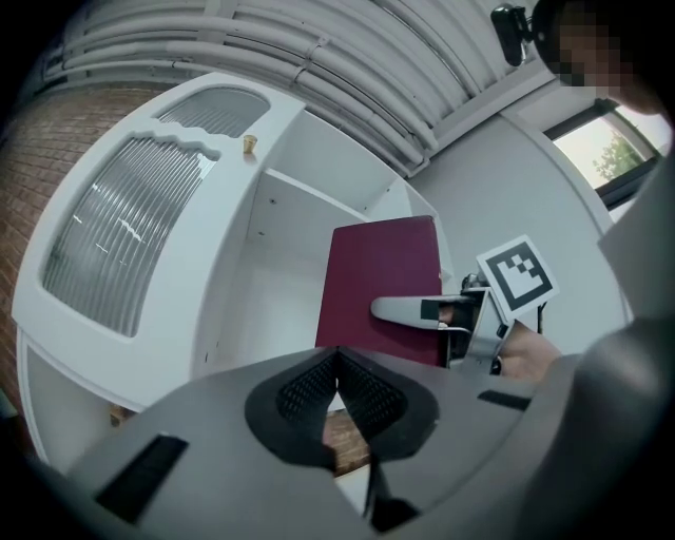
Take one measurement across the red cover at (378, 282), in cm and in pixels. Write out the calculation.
True size ≈ 15.3 cm
Edges: (326, 274), (440, 292)
Apparent size = sqrt((440 - 326)^2 + (292 - 274)^2) = 115 px
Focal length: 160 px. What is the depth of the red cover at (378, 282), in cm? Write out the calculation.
Depth = focal length * true size / apparent size = 160 * 15.3 / 115 = 21.3 cm
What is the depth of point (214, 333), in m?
0.209
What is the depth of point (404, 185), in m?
0.516
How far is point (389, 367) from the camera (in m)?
0.076
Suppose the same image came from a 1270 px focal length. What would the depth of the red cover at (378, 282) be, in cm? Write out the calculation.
Depth = focal length * true size / apparent size = 1270 * 15.3 / 115 = 169.0 cm
